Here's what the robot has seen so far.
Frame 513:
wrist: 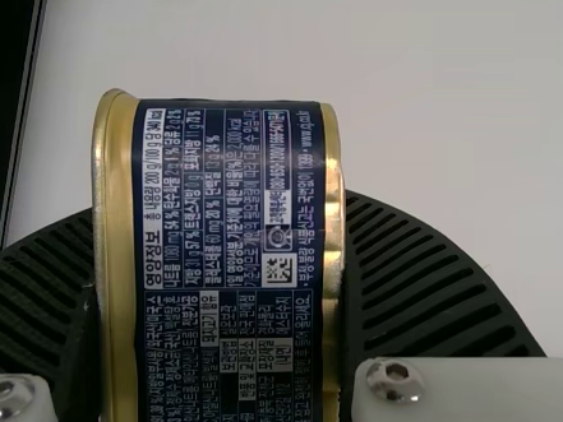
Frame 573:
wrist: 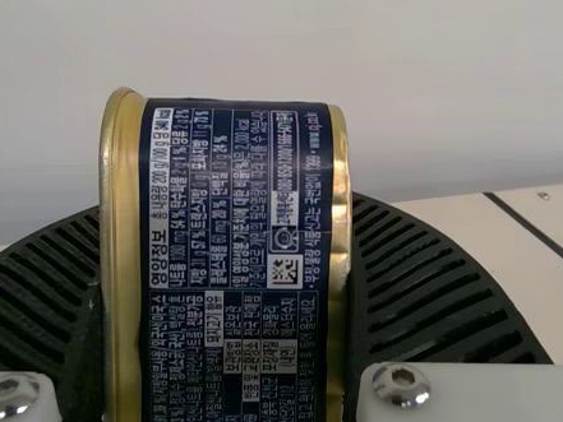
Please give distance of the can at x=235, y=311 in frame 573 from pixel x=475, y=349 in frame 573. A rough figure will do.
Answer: 4 cm
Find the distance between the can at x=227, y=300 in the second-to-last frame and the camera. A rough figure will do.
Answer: 10 cm
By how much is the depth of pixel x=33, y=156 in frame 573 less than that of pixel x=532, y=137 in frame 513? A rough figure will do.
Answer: 12 cm
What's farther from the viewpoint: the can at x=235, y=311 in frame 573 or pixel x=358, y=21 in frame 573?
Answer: pixel x=358, y=21 in frame 573
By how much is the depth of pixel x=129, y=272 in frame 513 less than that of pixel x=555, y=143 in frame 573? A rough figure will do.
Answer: 53 cm
